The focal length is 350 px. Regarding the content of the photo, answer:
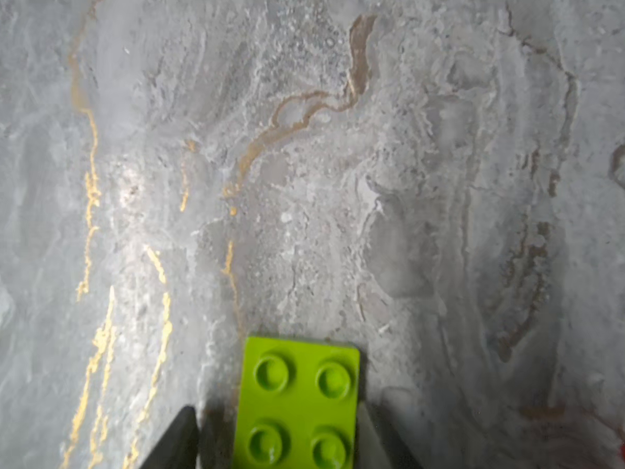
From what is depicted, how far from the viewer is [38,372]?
0.098 m

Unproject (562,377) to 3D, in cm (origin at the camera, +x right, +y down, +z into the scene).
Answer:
(7.3, 3.9, 11.2)

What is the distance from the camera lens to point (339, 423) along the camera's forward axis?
0.314ft

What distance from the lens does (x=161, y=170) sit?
108 mm

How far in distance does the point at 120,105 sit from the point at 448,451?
0.141 meters

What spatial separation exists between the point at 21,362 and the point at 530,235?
0.520 feet

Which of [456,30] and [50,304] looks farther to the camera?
[456,30]

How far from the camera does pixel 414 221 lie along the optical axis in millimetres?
113

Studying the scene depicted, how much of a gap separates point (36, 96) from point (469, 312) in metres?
0.152

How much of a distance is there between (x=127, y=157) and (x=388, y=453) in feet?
0.344

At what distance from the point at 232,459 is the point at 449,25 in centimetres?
14.1

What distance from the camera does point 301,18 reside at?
0.386 ft

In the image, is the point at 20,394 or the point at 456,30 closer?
the point at 20,394

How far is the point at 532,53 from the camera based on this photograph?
0.402ft

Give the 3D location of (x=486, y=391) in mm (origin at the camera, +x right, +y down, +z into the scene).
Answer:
(51, 43, 109)

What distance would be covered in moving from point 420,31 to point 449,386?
4.15 inches

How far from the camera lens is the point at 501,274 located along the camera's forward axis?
11.3 cm

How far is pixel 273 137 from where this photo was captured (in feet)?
0.367

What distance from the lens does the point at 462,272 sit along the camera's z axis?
0.112 metres

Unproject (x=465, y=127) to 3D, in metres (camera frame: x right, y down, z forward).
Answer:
(0.049, -0.032, 0.118)
